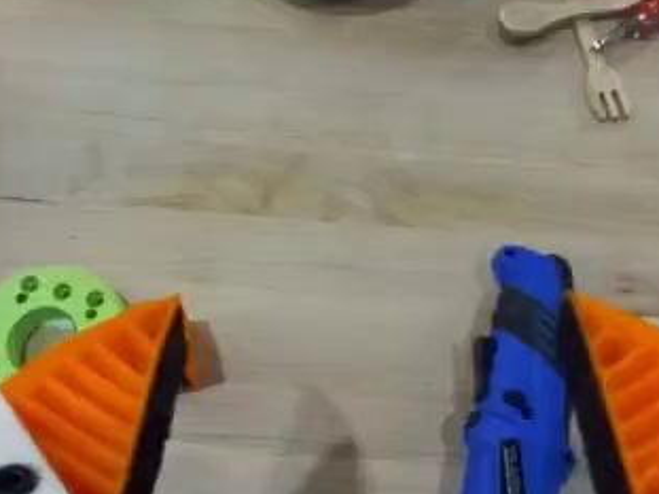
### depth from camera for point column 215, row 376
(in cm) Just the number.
42.3

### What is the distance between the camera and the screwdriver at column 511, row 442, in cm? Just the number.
36.0

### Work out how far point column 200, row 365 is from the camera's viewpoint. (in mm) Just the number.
426

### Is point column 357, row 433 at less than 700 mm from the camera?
Yes.

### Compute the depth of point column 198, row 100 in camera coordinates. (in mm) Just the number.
500

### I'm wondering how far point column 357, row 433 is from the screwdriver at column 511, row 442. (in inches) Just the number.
3.4

